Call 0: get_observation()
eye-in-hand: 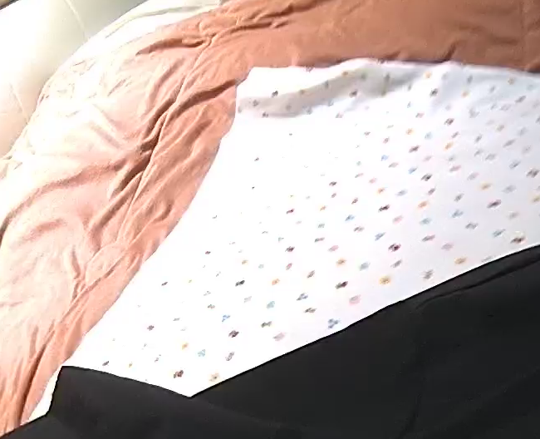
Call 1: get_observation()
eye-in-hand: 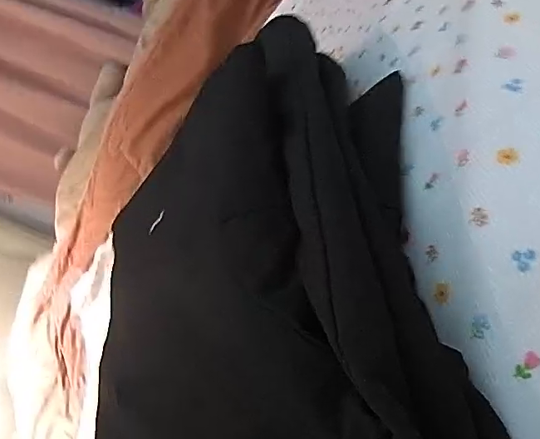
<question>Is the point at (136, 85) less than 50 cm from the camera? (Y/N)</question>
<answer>N</answer>
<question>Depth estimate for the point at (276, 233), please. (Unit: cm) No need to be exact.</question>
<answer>20 cm</answer>
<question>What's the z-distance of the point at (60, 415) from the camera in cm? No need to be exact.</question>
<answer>90 cm</answer>
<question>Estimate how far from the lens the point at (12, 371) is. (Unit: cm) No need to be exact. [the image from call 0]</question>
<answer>50 cm</answer>
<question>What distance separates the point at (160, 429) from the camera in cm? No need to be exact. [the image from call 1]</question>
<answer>22 cm</answer>
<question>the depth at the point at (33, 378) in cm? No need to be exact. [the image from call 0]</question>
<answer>47 cm</answer>
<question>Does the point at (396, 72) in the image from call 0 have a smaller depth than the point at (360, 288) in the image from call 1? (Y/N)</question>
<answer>N</answer>
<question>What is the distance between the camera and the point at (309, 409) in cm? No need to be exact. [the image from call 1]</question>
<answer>16 cm</answer>
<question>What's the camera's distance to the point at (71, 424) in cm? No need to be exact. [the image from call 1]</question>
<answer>87 cm</answer>
